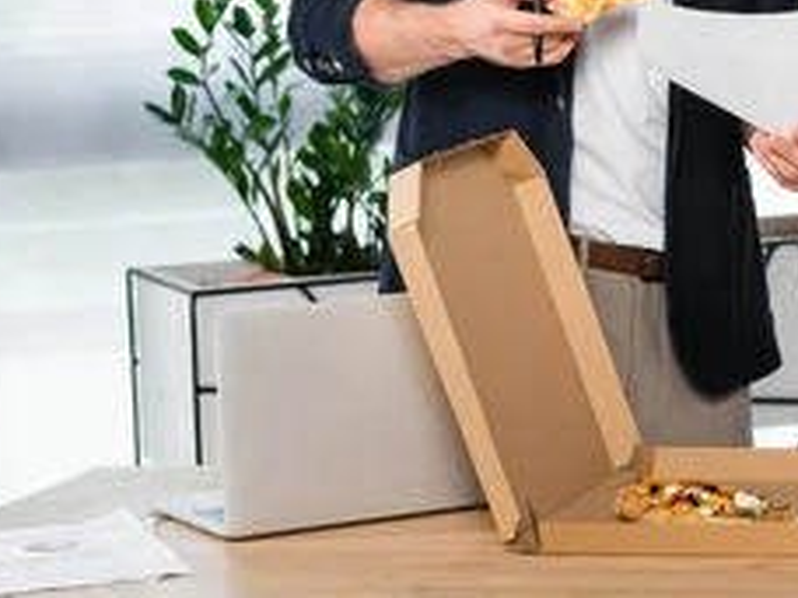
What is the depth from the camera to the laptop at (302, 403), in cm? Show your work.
Opposite edges: (161, 501), (481, 501)
Real size across the line of sight ~ 27.2 cm
Apparent size = 481 - 161 = 320 px
Focal length ~ 4780 px
Distance from the camera = focal length * real size / apparent size = 4780 * 27.2 / 320 = 406.3 cm
